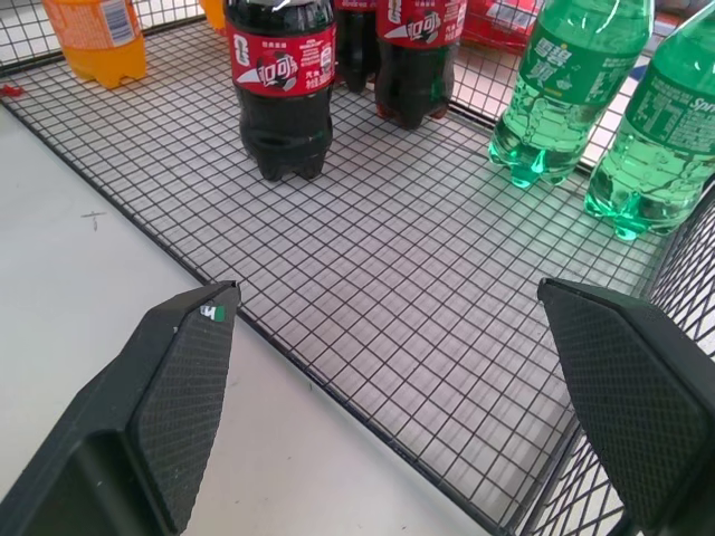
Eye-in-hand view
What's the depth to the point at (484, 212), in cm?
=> 30.4 centimeters
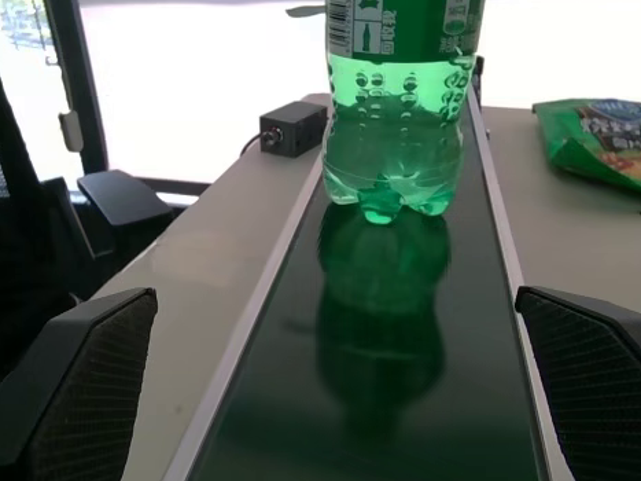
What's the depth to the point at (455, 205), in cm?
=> 26.5 centimeters
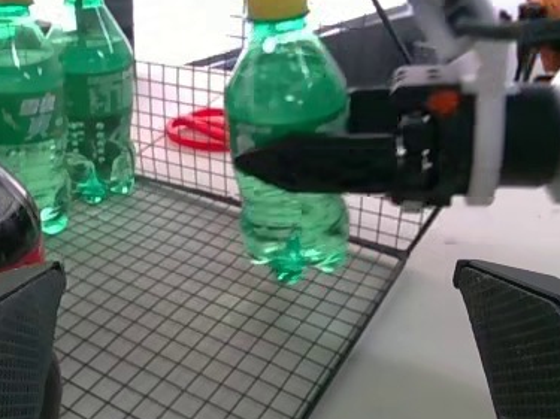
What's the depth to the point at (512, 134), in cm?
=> 25.7 centimeters
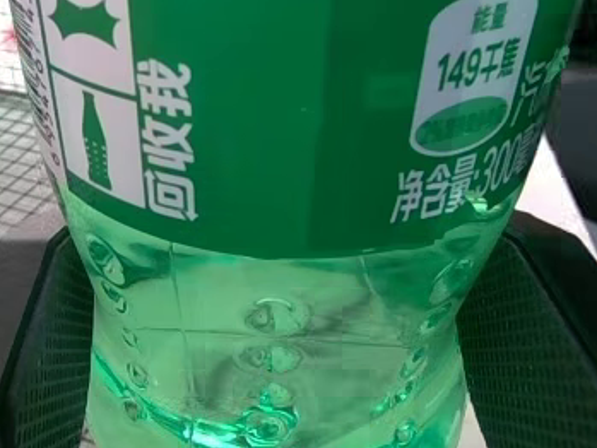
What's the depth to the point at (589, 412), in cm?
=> 6.7 centimeters
